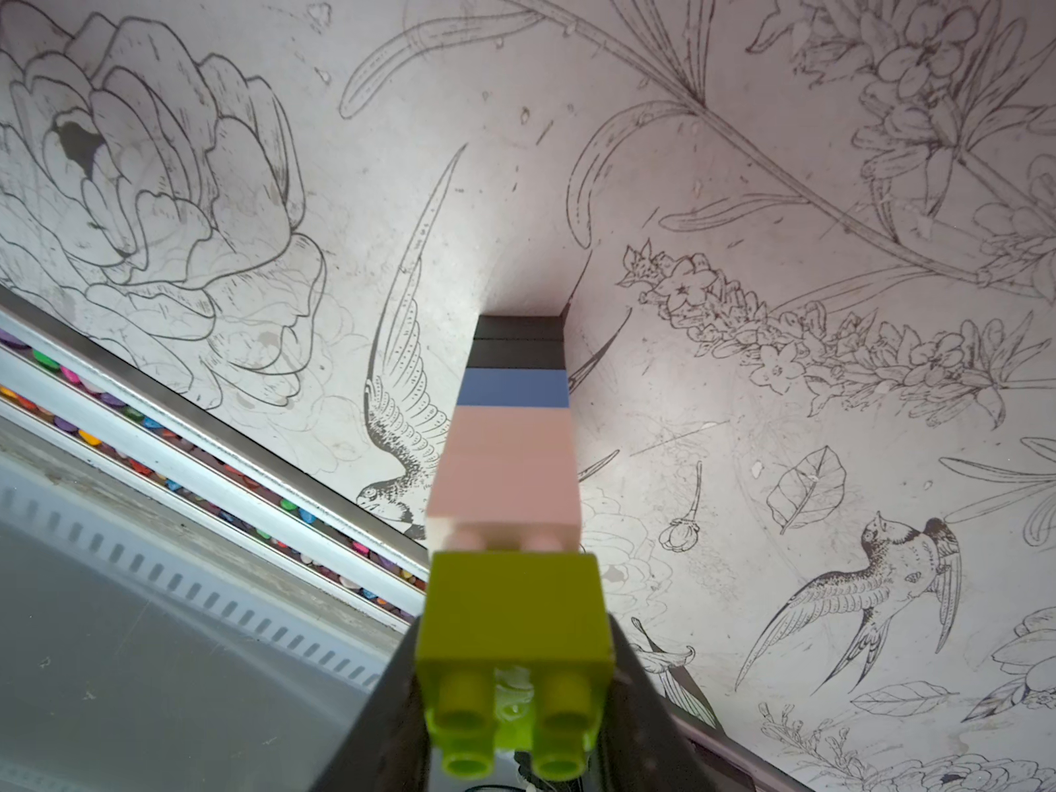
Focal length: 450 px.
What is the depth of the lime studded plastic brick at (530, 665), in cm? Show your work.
Real size ≈ 2.9 cm
Edge pixels: (415, 665), (613, 666)
Size in the image = sqrt((613 - 415)^2 + (666 - 665)^2) = 198 px
Depth = focal length * real size / size in the image = 450 * 2.9 / 198 = 6.6 cm
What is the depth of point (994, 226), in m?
0.145
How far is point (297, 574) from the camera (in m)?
0.250
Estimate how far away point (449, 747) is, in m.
0.066
